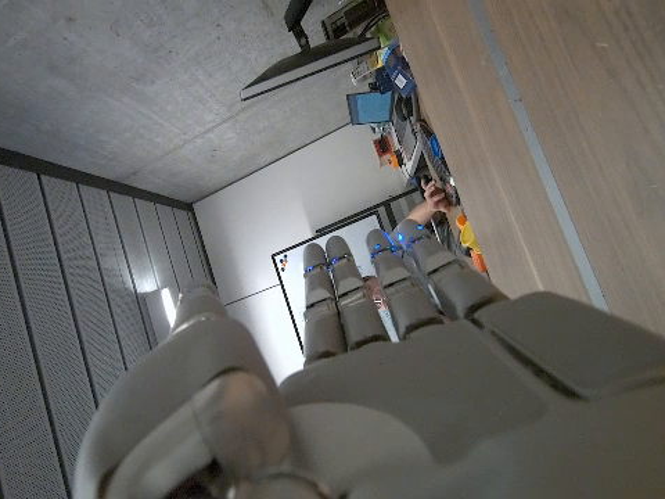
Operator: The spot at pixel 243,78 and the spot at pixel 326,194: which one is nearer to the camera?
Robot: the spot at pixel 243,78
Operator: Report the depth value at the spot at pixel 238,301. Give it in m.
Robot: 2.60 m
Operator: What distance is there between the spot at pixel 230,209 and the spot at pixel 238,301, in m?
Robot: 0.74 m
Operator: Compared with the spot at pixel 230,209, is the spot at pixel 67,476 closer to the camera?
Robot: yes
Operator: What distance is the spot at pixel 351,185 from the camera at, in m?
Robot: 2.54 m
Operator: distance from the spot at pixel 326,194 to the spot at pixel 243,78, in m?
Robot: 1.17 m
